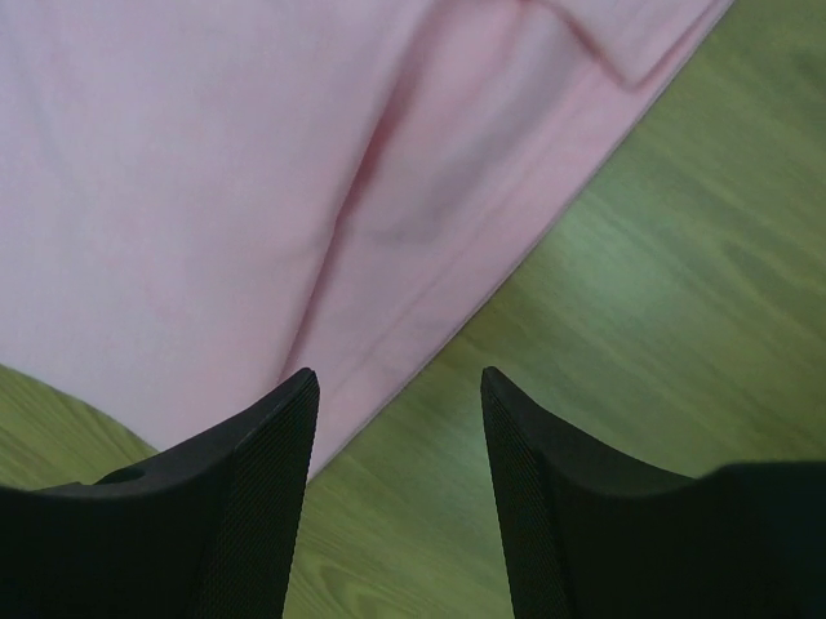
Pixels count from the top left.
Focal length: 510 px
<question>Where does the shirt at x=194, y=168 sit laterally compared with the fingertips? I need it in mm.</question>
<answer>78 to the left</answer>
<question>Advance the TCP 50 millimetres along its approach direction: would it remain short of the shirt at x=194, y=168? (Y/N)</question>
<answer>Y.</answer>
